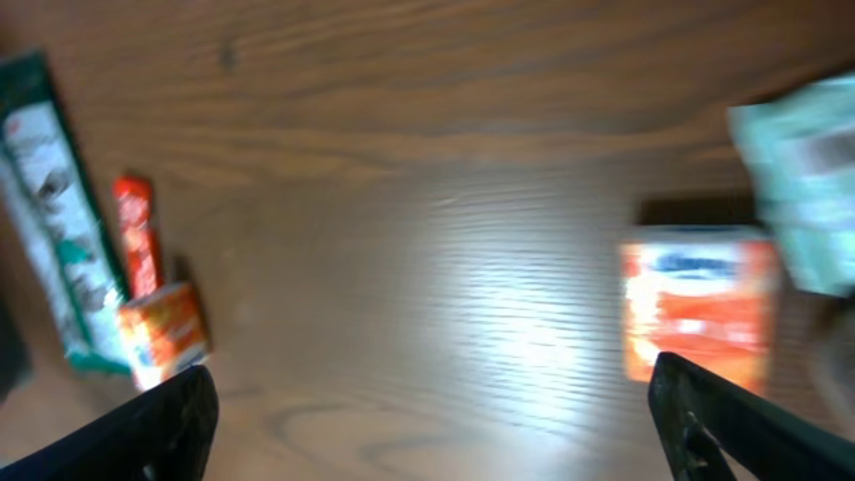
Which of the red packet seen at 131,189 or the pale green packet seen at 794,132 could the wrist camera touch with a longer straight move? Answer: The red packet.
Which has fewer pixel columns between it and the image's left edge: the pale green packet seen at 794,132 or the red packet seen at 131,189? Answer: The red packet.
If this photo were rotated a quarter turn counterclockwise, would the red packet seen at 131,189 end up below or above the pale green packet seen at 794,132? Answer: Below.
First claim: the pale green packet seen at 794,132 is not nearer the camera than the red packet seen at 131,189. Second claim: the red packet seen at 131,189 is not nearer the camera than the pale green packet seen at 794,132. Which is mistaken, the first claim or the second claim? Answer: The first claim.
